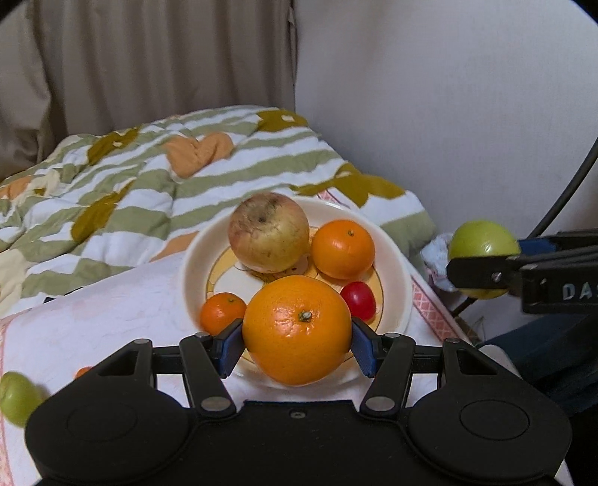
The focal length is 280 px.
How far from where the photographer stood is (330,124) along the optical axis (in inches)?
39.79

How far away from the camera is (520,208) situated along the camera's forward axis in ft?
1.535

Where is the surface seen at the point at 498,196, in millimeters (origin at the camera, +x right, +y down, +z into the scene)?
(469, -150, 515)

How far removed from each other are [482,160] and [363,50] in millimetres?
516

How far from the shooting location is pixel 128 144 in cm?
81.2

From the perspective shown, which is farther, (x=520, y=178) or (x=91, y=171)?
(x=91, y=171)

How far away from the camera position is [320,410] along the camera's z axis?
0.061m

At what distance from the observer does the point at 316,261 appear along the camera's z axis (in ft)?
0.815

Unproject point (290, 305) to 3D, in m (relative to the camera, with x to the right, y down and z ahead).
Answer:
(-0.003, 0.020, 0.124)

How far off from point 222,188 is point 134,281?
463 mm

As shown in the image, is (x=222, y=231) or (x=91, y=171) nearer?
(x=222, y=231)

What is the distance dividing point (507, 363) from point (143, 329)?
0.314m

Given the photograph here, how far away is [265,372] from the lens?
0.127 m

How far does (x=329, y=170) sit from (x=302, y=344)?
63.8cm

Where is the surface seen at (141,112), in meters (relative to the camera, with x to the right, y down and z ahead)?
(-0.717, -0.677, 1.002)

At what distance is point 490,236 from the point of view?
0.452ft

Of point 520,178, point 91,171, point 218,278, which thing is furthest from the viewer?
point 91,171

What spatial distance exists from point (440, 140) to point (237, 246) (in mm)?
644

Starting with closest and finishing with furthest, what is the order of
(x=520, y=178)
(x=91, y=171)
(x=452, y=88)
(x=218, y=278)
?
(x=218, y=278) → (x=520, y=178) → (x=452, y=88) → (x=91, y=171)

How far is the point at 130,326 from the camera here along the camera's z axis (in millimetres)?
216

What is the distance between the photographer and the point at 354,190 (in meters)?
0.504

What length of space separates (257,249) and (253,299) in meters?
0.089

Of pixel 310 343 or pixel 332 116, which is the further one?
pixel 332 116
